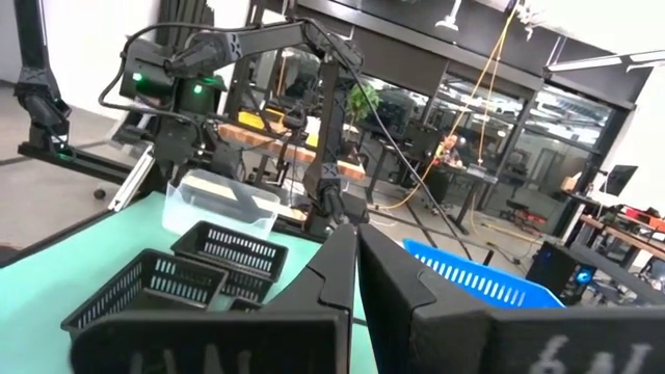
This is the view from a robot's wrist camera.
Point [300, 285] is at a depth of 0.07 m.
The depth at point [428, 38] is 3.77 m.
The distance between the lens and point [337, 45] is 0.60 m.
The 3D distance between point [300, 285] and point [428, 38] comes to 4.23 m.
